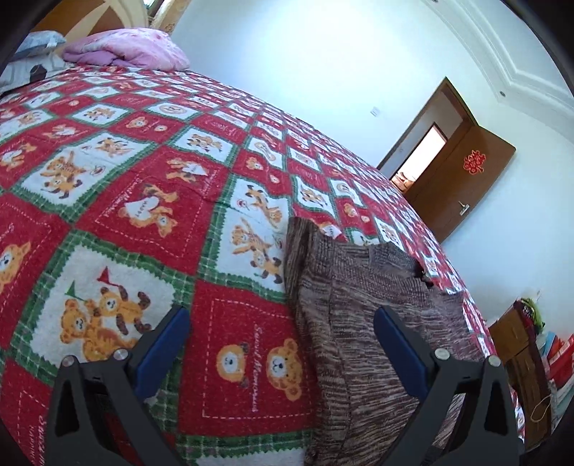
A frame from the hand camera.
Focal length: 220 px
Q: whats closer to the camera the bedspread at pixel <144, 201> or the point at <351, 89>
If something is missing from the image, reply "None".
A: The bedspread at pixel <144, 201>, I think.
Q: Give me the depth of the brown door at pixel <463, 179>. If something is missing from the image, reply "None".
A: Approximately 72.4 in.
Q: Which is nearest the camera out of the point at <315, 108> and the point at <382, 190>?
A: The point at <382, 190>, by the look of it.
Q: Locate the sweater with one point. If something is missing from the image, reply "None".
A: <359, 308>
